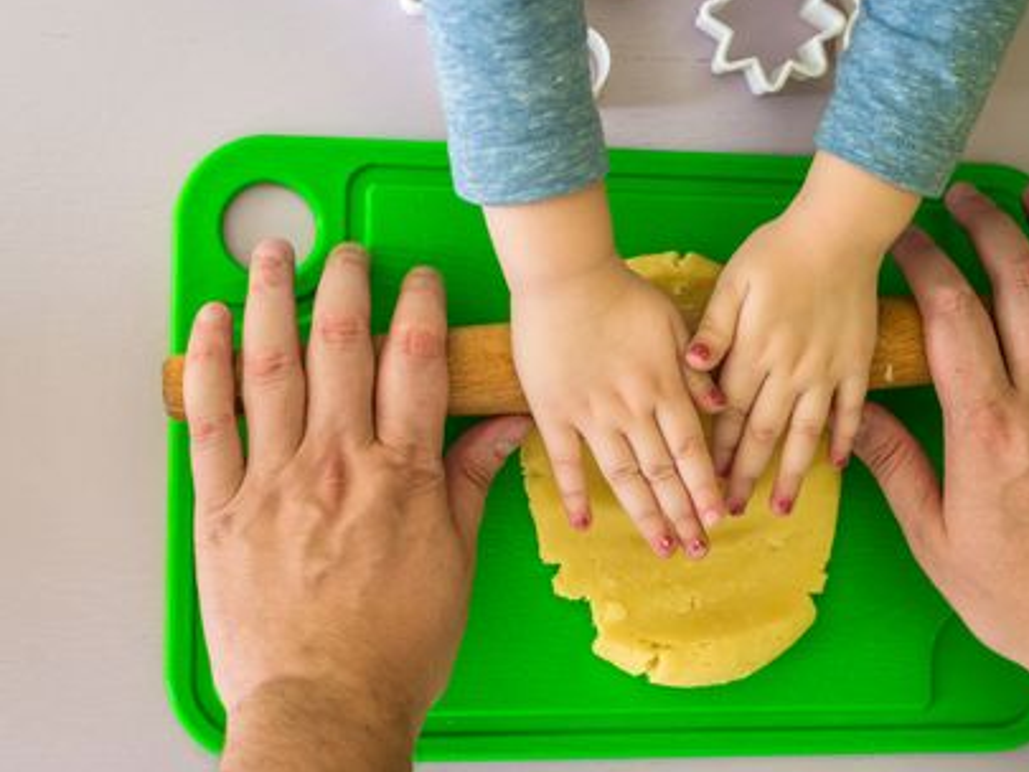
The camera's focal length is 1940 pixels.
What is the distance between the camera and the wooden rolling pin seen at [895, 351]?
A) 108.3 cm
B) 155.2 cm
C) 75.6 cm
C) 75.6 cm
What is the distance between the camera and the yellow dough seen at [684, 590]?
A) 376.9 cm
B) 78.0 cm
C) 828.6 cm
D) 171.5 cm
B) 78.0 cm
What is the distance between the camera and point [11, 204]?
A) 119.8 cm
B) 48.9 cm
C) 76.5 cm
C) 76.5 cm
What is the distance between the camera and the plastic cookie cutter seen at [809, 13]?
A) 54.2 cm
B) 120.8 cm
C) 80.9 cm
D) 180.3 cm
C) 80.9 cm
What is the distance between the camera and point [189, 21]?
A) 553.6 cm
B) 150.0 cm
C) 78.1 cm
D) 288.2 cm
C) 78.1 cm
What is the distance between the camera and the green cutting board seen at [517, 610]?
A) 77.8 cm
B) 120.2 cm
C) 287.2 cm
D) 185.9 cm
A) 77.8 cm
